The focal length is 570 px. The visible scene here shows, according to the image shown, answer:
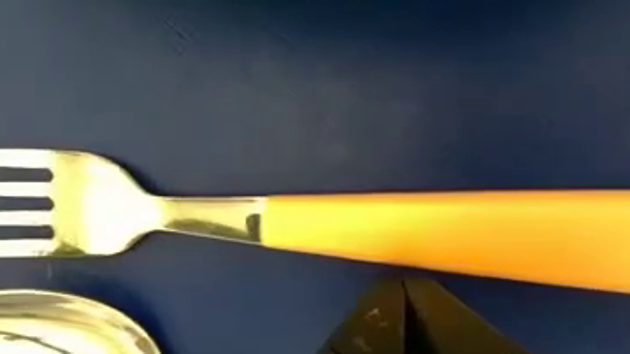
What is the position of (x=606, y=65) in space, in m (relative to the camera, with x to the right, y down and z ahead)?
(0.056, -0.021, 0.107)

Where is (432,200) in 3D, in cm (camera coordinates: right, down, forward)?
(2.2, 0.5, 10.6)

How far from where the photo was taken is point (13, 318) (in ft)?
0.425

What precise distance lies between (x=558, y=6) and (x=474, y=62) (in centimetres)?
1.9

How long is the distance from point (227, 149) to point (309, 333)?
44mm

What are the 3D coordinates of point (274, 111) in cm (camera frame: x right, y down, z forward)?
(-0.8, -1.4, 12.1)

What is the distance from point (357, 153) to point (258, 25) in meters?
0.033

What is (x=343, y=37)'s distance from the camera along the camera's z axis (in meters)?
0.117

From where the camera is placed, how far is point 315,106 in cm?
11.9

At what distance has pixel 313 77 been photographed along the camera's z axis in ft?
0.390

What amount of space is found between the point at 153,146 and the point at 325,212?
0.142 ft

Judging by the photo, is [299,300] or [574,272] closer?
[574,272]

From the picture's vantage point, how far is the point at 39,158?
0.430 feet

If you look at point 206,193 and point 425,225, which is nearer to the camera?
point 425,225

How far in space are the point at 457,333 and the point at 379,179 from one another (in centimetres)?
4.7

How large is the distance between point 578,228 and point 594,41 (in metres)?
0.037

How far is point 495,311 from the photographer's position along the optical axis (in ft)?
0.357

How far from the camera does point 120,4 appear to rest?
0.129 meters

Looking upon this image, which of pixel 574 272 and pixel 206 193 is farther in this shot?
pixel 206 193

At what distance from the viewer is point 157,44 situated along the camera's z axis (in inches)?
5.00

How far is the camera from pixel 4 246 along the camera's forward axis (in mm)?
137
